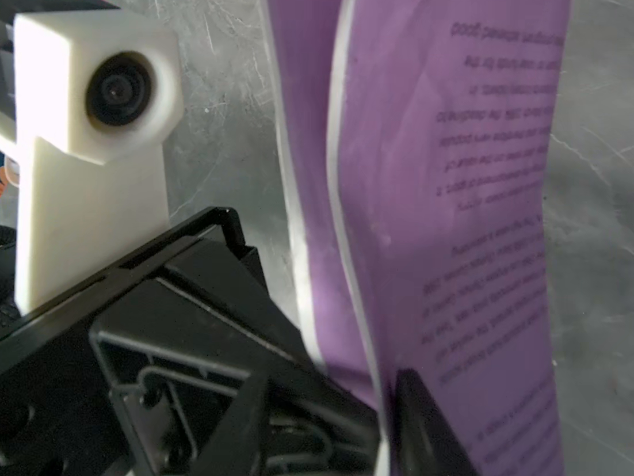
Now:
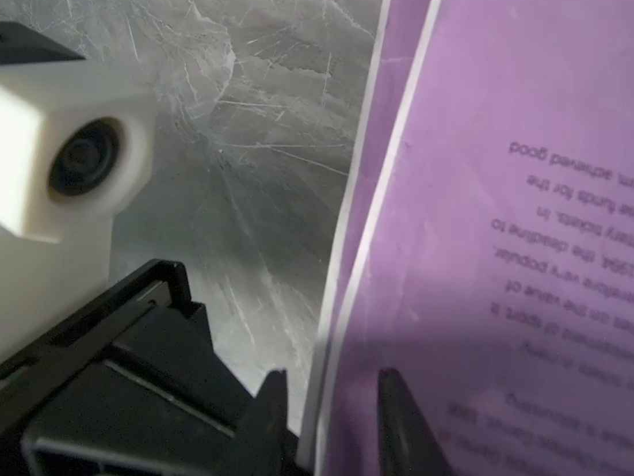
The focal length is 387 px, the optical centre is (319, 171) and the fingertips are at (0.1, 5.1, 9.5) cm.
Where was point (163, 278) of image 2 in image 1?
[217, 222]
